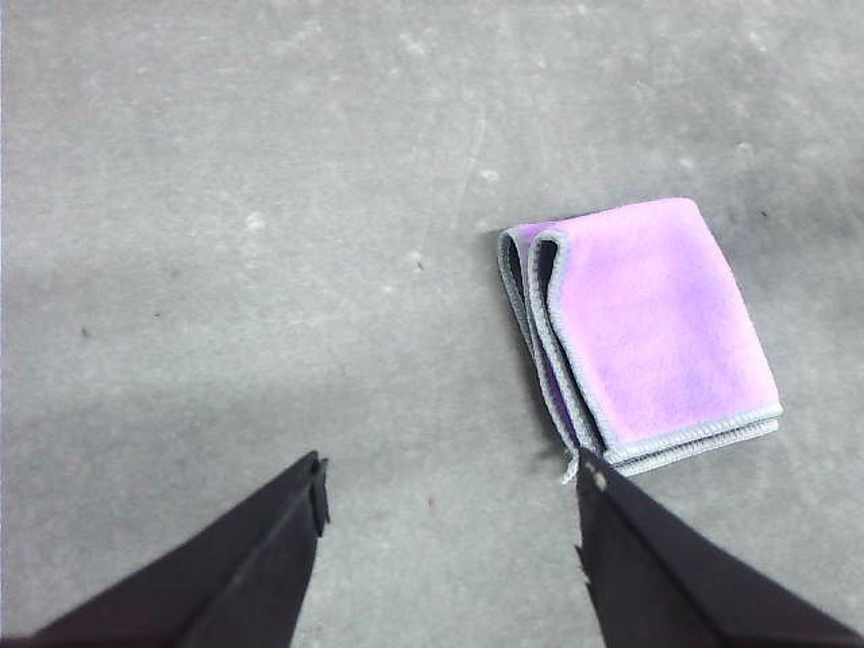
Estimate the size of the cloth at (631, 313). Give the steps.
Physical size ≈ 12.9 cm
Endpoints: (597, 214), (682, 457)
Apparent size = √((682 - 597)² + (457 - 214)²) = 257 px
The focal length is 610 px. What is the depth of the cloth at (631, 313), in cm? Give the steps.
Depth = focal length · physical size / apparent size = 610 · 12.9 / 257 = 30.6 cm
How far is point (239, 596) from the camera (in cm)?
8.5
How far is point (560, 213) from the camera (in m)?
0.34
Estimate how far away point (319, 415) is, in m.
0.27
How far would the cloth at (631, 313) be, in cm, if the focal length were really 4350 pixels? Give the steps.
Depth = focal length · physical size / apparent size = 4350 · 12.9 / 257 = 218.3 cm
